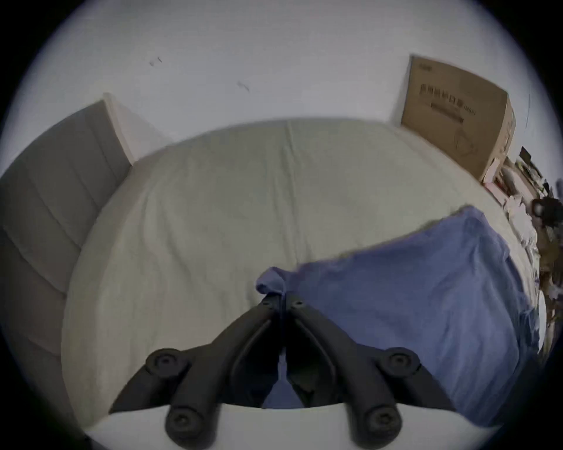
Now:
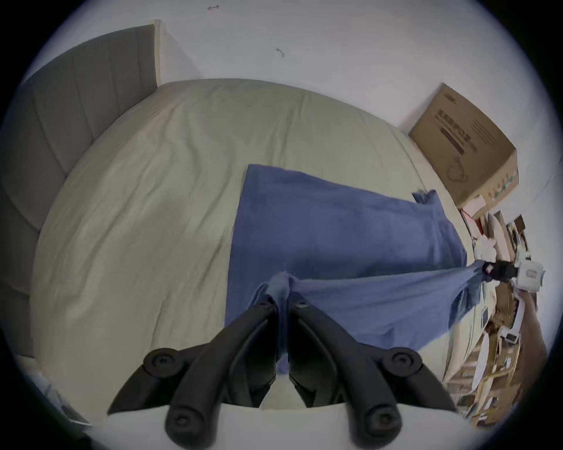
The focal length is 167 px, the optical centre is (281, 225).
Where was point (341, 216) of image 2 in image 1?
[403, 293]
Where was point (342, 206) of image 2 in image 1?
[400, 277]
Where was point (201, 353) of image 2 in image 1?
on the gripper
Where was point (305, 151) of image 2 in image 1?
[324, 210]
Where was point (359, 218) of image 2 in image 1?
[421, 281]
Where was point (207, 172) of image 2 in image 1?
[208, 297]
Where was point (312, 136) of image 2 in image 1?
[321, 180]
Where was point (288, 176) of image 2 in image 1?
[320, 266]
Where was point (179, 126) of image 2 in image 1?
[156, 223]
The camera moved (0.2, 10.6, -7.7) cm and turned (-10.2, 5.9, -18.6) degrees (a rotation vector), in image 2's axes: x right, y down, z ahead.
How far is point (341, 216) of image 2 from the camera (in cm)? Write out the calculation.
Match in image 1: (403, 293)
Lens distortion: too large to triangulate
Depth ≈ 26.0 cm
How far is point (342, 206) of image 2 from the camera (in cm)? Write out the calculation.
Match in image 1: (400, 277)
Lens distortion: too large to triangulate
Depth ≈ 27.2 cm
